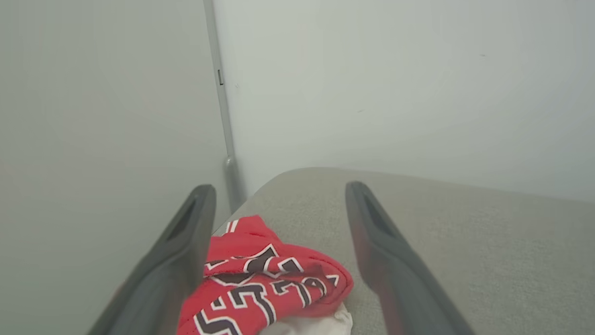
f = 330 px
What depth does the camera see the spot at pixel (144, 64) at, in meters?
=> 0.591 meters
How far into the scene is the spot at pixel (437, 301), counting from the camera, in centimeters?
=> 6.3 centimeters
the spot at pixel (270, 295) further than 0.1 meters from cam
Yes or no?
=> Yes
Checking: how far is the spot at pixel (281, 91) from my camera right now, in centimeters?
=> 76.6 centimeters
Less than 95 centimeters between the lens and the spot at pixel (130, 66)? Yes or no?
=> Yes
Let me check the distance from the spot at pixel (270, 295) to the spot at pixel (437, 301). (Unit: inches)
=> 8.2 inches
